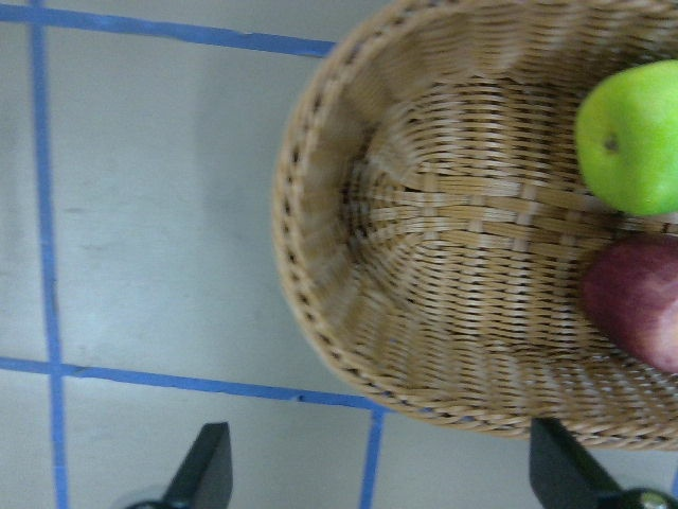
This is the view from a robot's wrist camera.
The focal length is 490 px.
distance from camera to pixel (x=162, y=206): 13 in
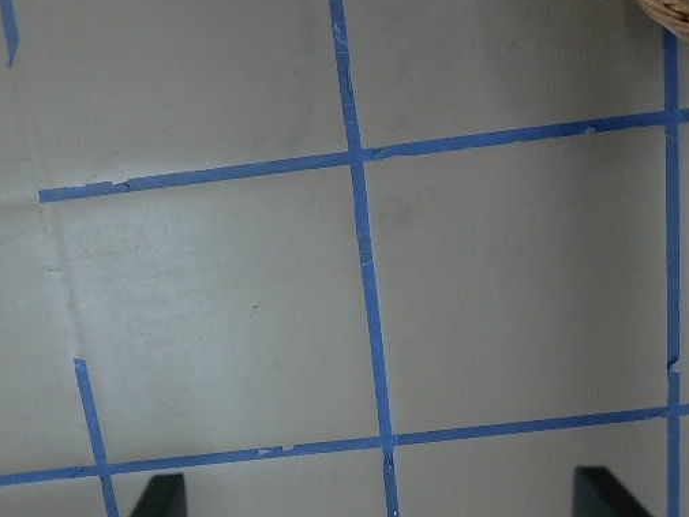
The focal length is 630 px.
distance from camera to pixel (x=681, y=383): 21 in
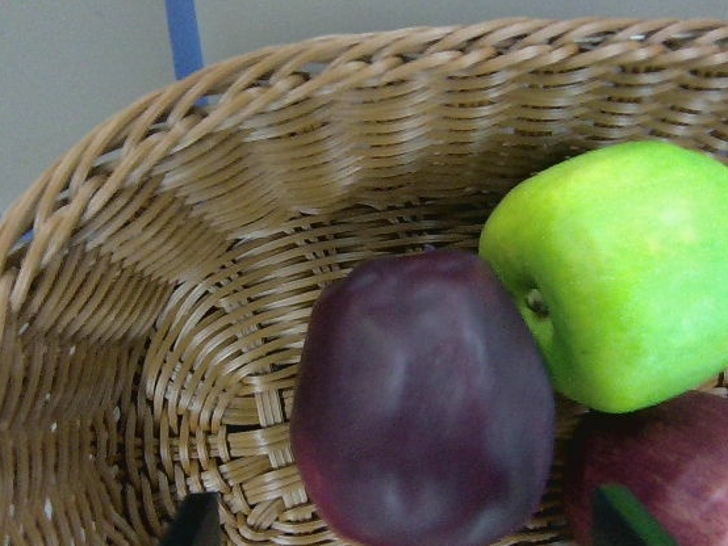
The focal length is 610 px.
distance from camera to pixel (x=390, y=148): 8 in
